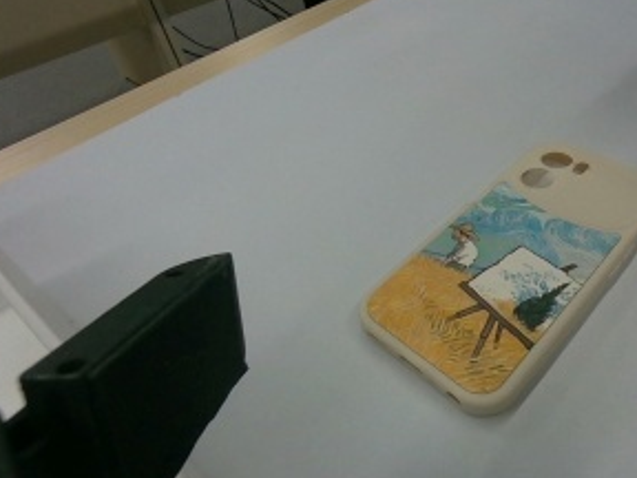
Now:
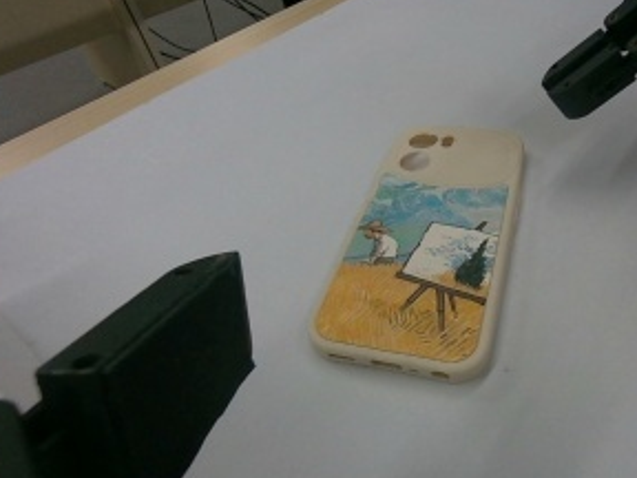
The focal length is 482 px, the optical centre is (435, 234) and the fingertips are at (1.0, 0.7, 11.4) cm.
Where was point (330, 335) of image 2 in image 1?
[376, 315]
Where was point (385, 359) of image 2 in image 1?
[411, 359]
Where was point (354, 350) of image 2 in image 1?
[389, 339]
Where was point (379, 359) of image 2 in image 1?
[406, 357]
